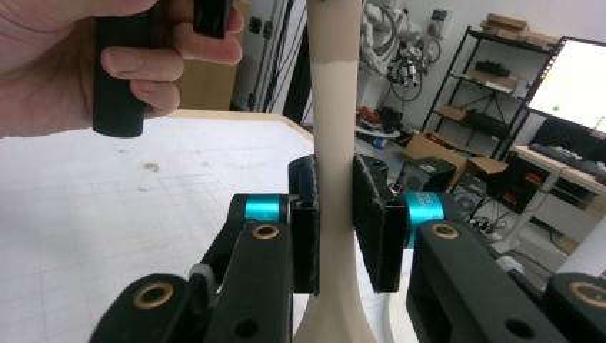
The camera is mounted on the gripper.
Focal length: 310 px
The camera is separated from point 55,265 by 24.4 cm.
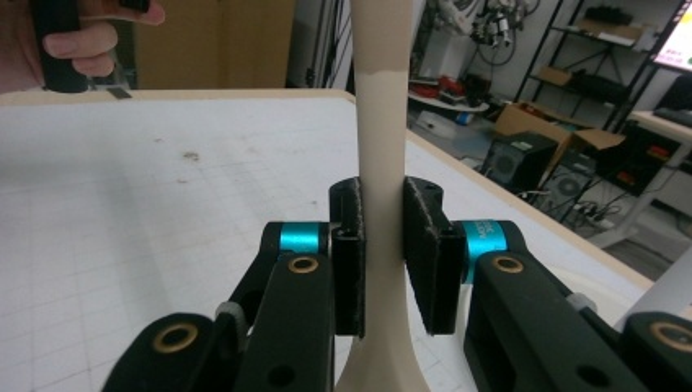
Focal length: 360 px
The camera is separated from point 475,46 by 315.5 cm.
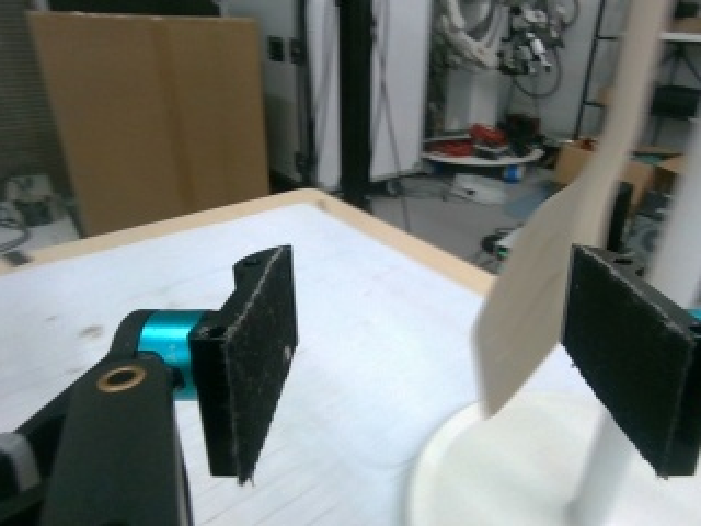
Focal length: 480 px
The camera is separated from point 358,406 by 36.2 cm.
